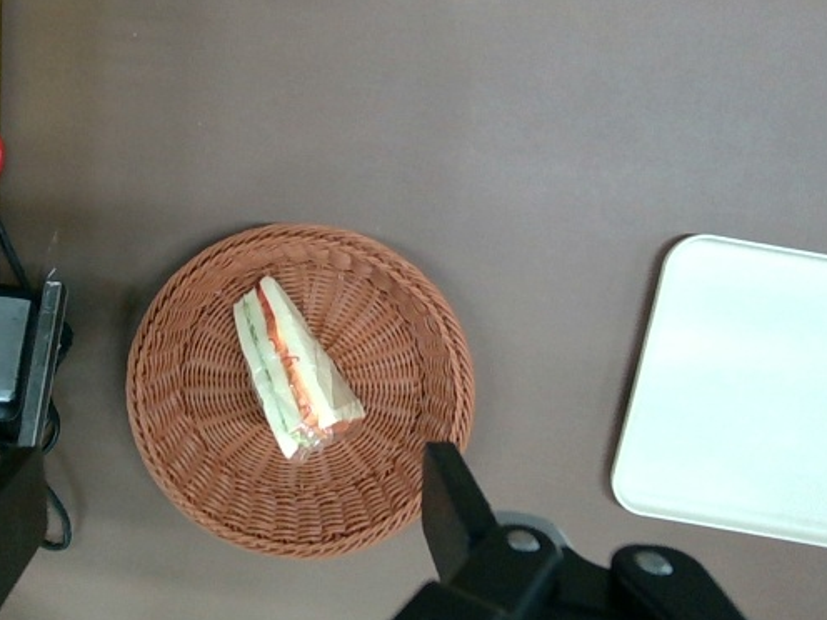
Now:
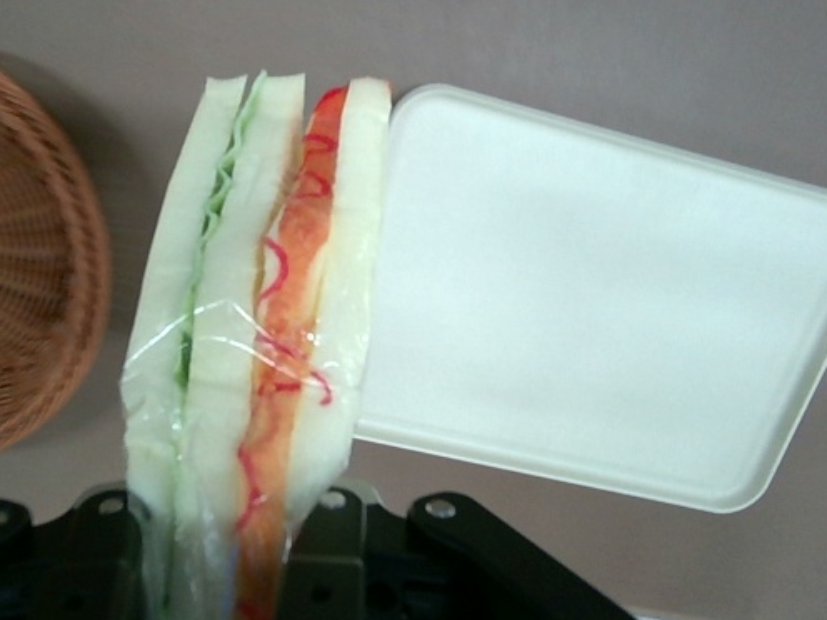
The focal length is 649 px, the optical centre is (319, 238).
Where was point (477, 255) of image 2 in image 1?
[740, 361]
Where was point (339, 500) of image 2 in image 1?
on the gripper
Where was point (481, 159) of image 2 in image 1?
[737, 285]
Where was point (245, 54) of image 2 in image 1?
[548, 226]
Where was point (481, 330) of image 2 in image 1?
[747, 422]
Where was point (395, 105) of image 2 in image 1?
[667, 251]
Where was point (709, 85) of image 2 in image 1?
out of view
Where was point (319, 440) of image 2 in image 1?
moved
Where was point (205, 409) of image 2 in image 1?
out of view
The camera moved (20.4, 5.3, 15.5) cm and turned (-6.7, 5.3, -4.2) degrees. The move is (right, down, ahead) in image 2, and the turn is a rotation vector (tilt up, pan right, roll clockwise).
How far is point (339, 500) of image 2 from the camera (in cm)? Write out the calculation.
Same point in image 1: it moves with the camera, so can't triangulate
Depth ≈ 11.6 cm
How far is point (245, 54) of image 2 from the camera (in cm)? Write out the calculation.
Same point in image 1: (548, 226)
Lens distortion: small
Without the rotation = (548, 226) rotated by (6.7, -5.3, 4.2) degrees = (487, 165)
Parallax in x = 487 - 245 = 242 px
Pixels from centre = 487 - 319 = 168 px
Depth = (focal length * move right - pixels from centre * move ahead) / parallax = (649 * 20.4 - 168 * 15.5) / 242 = (13239.6 - 2604) / 242 = 10635.6 / 242 = 43.9 cm
